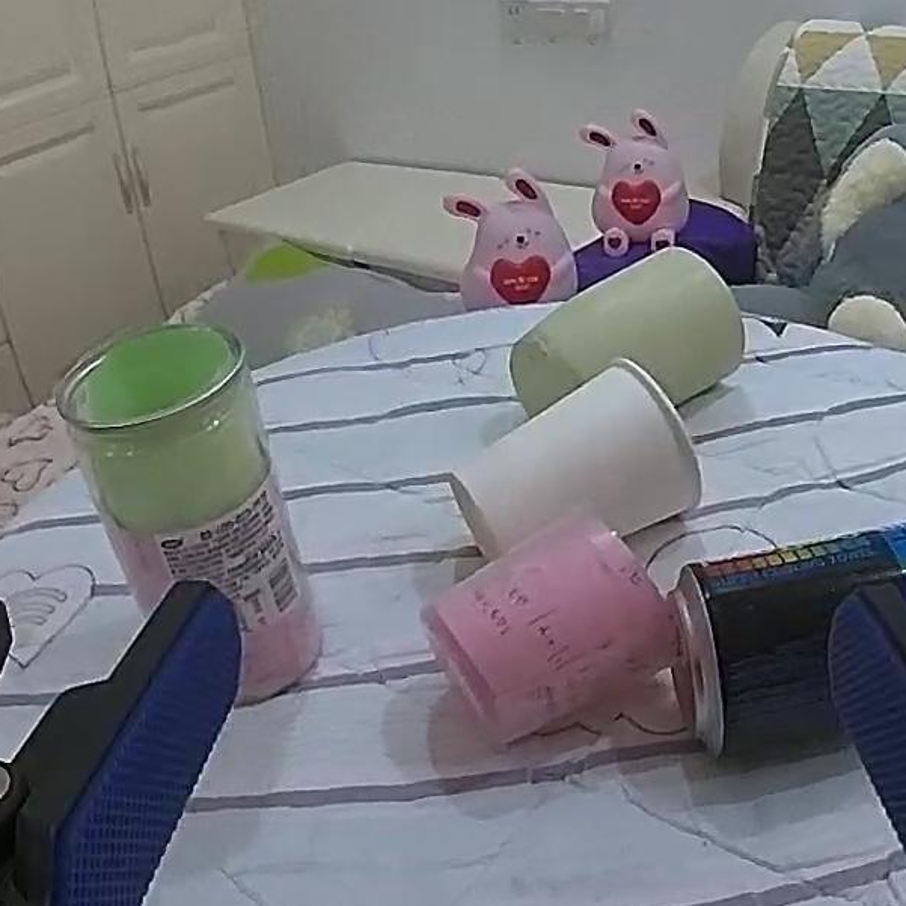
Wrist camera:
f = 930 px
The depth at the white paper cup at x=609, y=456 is 14.7 inches.
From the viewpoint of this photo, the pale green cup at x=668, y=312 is 18.4 inches away.
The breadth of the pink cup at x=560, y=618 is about 2.8 inches.
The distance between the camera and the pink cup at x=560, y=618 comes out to 11.4 inches.
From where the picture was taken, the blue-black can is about 10.3 inches away.
